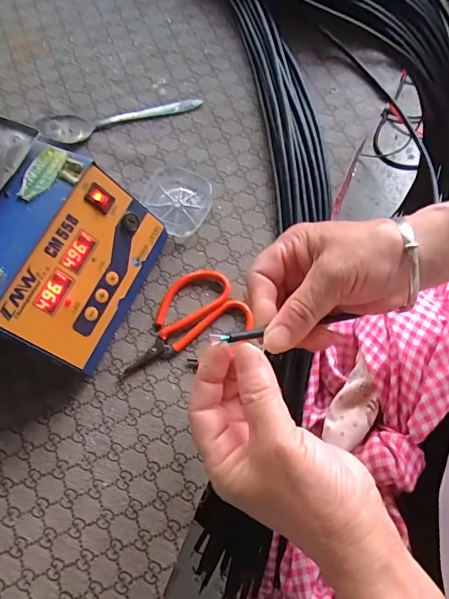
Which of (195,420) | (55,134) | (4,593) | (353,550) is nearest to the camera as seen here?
(353,550)

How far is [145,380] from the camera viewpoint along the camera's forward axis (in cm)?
34.8

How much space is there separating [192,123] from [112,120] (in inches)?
3.09

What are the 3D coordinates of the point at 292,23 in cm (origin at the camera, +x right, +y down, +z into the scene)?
(6.7, -27.1, 43.2)

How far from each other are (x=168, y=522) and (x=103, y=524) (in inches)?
1.81

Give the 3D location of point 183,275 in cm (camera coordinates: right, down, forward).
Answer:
(-3.5, -2.0, 37.9)

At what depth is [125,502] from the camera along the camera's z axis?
1.038 feet

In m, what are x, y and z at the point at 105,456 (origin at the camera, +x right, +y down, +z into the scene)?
(-0.089, 0.117, 0.328)

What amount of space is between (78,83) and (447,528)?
49.5cm

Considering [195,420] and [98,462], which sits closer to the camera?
[195,420]

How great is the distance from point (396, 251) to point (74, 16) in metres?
0.44

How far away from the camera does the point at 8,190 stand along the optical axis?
31.1 centimetres

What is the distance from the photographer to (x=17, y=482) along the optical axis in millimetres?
323

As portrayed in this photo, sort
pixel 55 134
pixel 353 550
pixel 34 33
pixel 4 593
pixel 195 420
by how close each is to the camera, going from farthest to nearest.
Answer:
pixel 34 33 → pixel 55 134 → pixel 4 593 → pixel 195 420 → pixel 353 550

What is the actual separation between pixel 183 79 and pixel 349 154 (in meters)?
0.18

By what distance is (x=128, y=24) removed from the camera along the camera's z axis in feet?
1.52

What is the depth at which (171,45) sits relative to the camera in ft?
1.49

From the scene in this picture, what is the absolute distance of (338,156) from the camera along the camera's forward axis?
41.1 centimetres

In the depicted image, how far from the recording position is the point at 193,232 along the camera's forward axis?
1.280 ft

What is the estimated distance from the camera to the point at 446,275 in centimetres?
26.8

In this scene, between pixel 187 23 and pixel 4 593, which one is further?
pixel 187 23

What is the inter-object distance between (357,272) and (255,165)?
0.689ft

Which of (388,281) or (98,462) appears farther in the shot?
(98,462)
